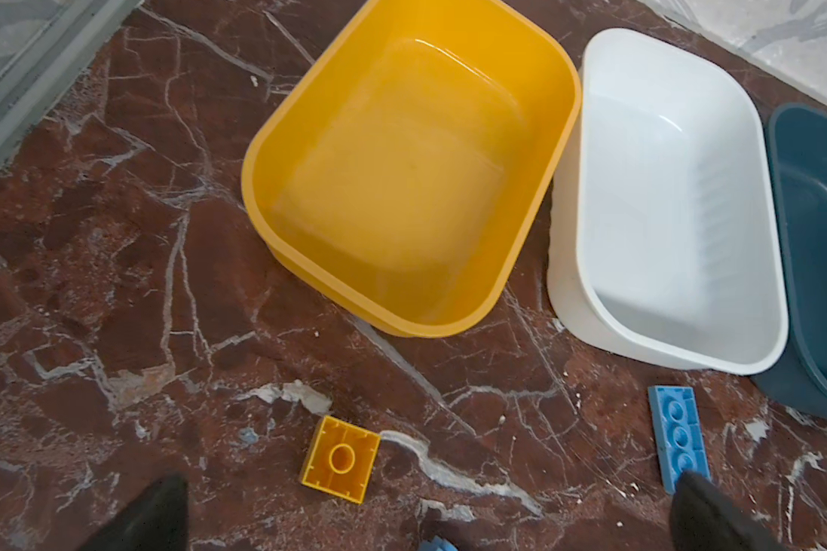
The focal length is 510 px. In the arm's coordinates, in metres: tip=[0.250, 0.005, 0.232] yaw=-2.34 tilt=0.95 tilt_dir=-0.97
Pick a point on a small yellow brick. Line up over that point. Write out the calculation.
Small yellow brick: at (341, 460)
Spot straight below the gripper: (318, 491)
Error right in the picture ~ 0.011 m
Error up in the picture ~ 0.013 m
Picture right, in the arm's axes = (cos(yaw), sin(yaw)) = (cos(-2.34), sin(-2.34)) = (-0.696, -0.718)
Picture up, in the arm's axes = (-sin(yaw), cos(yaw)) = (0.718, -0.696)
Move = error right * picture right + error up * picture up = 0.011 * (-0.696, -0.718) + 0.013 * (0.718, -0.696) = (0.002, -0.017) m
Target = tip + move = (0.250, 0.005) + (0.002, -0.017) = (0.252, -0.012) m
Length of the move = sqrt(0.002**2 + (-0.017)**2) = 0.017 m
Lined up to begin with (within 0.02 m)? 0.017 < 0.02, so yes
